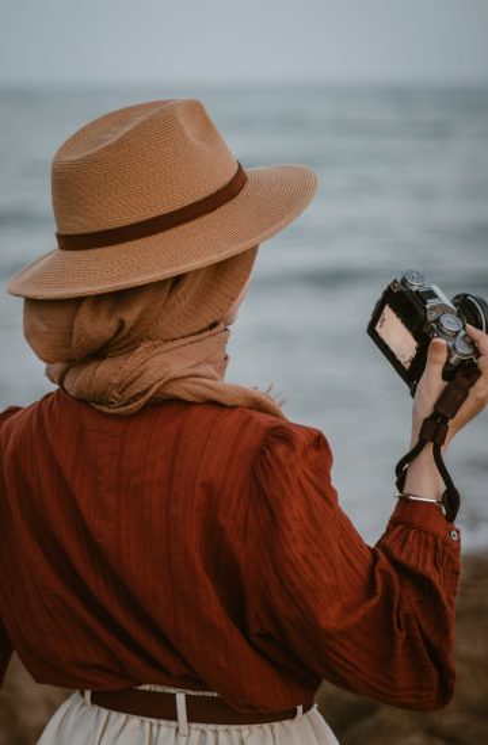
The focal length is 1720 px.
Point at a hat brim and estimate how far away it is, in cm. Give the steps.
Pixel: (175, 244)
Endpoints: (12, 293), (316, 187)
Apparent span = √((316 − 12)² + (293 − 187)²) = 322 px
True span ≈ 34.8 cm
Depth = focal length × true span ÷ apparent span = 1720 × 34.8 ÷ 322 = 185.9 cm
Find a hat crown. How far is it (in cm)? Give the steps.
Pixel: (137, 165)
Endpoints: (53, 197), (220, 136)
Apparent span = √((220 − 53)² + (197 − 136)²) = 178 px
True span ≈ 19.3 cm
Depth = focal length × true span ÷ apparent span = 1720 × 19.3 ÷ 178 = 186.5 cm
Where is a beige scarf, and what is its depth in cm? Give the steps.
Pixel: (147, 340)
Endpoints: (33, 348), (228, 335)
Apparent span = √((228 − 33)² + (348 − 335)²) = 195 px
True span ≈ 21.0 cm
Depth = focal length × true span ÷ apparent span = 1720 × 21.0 ÷ 195 = 185.2 cm
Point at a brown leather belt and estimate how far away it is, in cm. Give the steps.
Pixel: (193, 707)
Endpoints: (82, 694), (304, 713)
Apparent span = √((304 − 82)² + (713 − 694)²) = 223 px
True span ≈ 25.2 cm
Depth = focal length × true span ÷ apparent span = 1720 × 25.2 ÷ 223 = 194.4 cm
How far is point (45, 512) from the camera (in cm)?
192.0
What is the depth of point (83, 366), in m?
1.868
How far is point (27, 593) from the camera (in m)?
1.959
